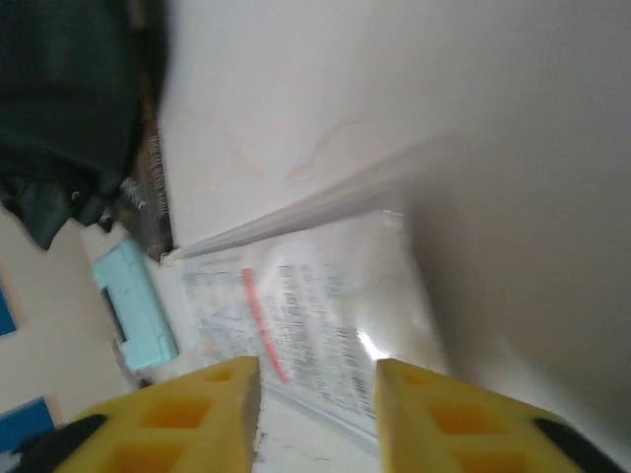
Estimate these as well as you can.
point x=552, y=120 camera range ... 7.1 cm.
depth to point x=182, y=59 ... 17.9 cm.
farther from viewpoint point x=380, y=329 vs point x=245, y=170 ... Point x=245, y=170.
